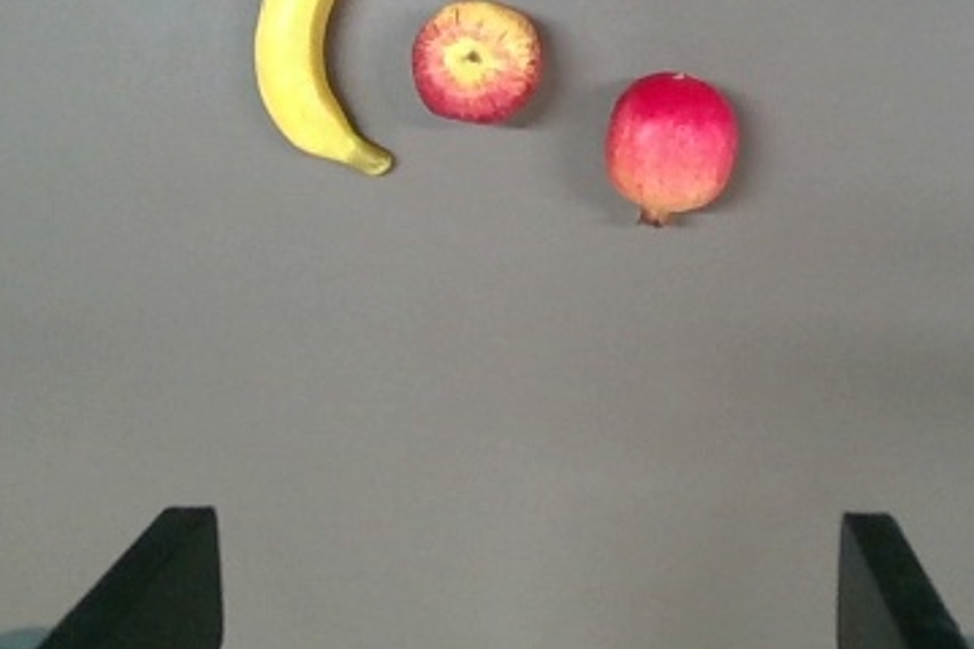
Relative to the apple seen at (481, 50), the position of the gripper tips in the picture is lower.
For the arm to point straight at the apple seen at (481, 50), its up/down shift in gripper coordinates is 9.1cm up.
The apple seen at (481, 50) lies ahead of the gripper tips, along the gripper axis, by 42.5cm.
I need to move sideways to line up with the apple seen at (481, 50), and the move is 5.3cm to the left.
